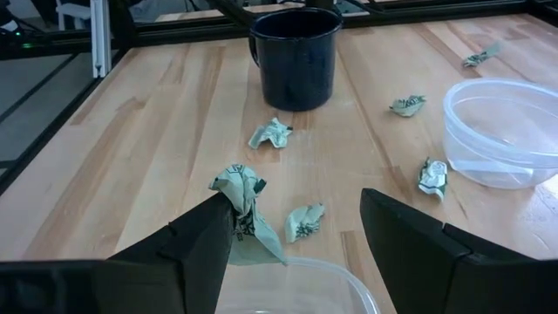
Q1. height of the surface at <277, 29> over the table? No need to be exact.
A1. Around 3 inches.

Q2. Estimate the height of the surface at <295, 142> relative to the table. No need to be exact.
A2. Around 0 inches.

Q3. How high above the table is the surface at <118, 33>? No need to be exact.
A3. Around 1 inch.

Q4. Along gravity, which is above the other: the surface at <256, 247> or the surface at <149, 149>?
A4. The surface at <256, 247>.

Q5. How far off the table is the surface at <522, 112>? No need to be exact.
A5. Around 1 inch.

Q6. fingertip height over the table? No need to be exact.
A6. Around 4 inches.

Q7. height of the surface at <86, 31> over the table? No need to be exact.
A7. Around 1 inch.

